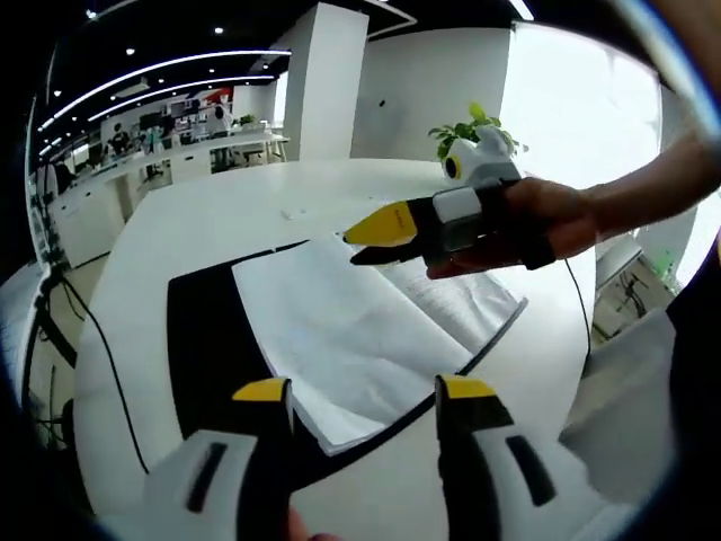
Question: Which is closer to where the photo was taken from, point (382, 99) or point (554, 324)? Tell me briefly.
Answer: In the depth comparison of point (382, 99) and point (554, 324), the closer one is point (554, 324).

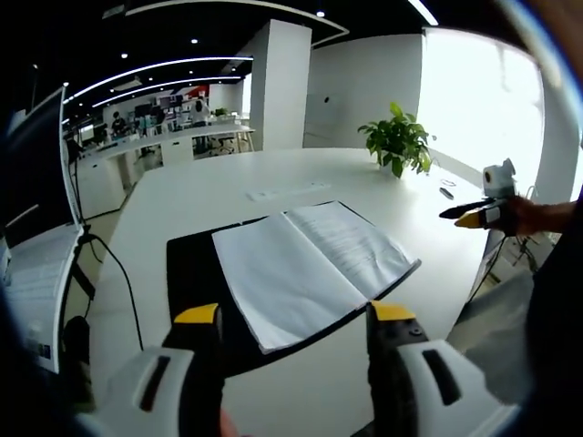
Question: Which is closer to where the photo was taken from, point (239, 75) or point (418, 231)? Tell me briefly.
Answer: In the depth comparison of point (239, 75) and point (418, 231), the closer one is point (418, 231).

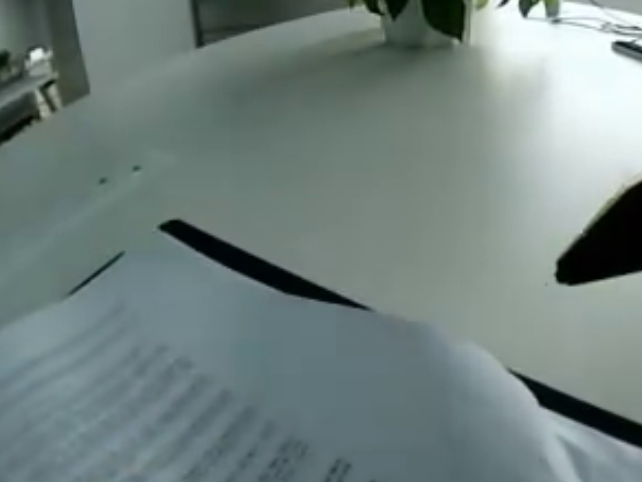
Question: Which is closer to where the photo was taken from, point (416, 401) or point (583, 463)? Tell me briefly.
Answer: In the depth comparison of point (416, 401) and point (583, 463), the closer one is point (583, 463).

